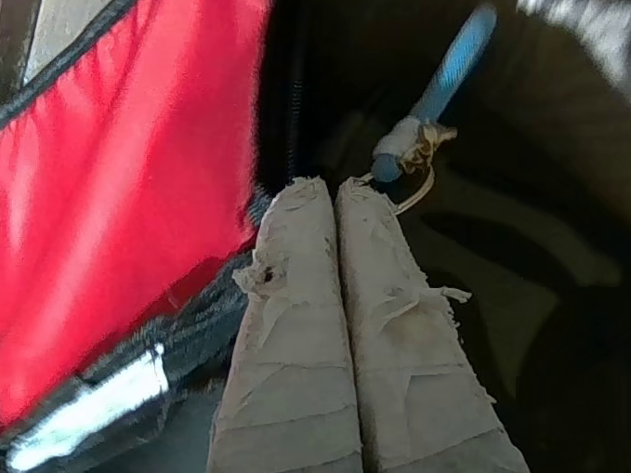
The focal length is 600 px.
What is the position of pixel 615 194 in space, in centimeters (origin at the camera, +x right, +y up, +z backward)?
(12.9, 1.8, -26.6)

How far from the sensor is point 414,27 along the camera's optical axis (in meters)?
0.263

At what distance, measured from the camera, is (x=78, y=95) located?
30.9cm

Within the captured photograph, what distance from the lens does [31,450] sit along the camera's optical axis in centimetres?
28.8

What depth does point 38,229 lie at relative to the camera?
345 mm

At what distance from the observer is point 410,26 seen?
0.865 feet

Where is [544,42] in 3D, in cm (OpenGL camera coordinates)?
(9.2, 7.9, -24.8)

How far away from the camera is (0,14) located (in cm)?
34.6

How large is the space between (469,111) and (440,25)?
39mm

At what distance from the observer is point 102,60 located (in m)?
0.294

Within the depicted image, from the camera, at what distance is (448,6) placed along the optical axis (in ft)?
0.833

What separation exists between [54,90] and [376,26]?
17.7 centimetres

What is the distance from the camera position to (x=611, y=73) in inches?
9.65

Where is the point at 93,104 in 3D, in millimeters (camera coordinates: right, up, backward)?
(-116, 69, -305)
